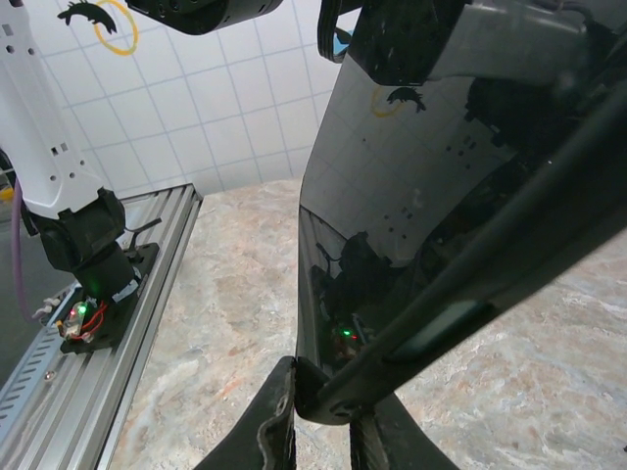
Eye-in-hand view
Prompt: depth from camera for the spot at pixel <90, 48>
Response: 0.626 metres

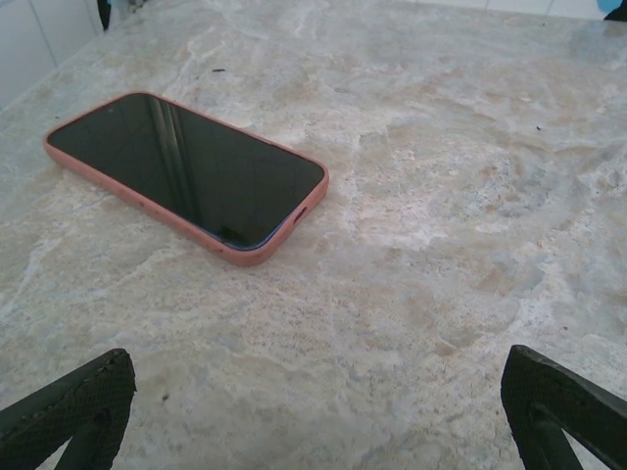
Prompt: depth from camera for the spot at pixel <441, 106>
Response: 0.274 metres

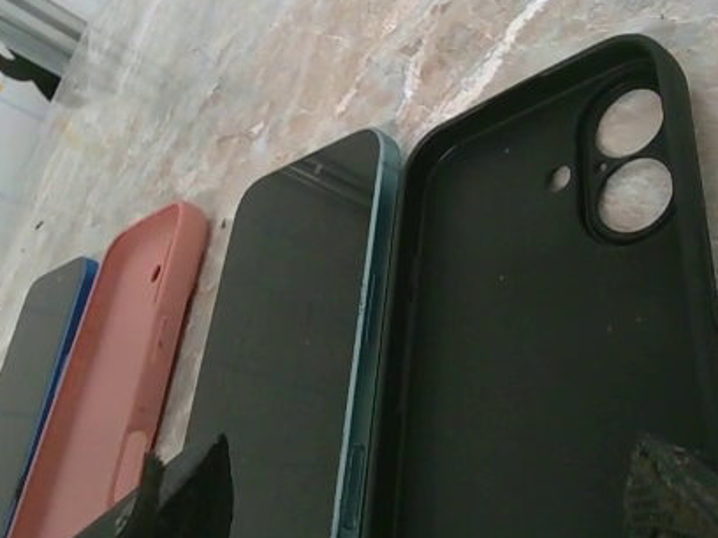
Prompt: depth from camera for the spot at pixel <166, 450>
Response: 0.229 metres

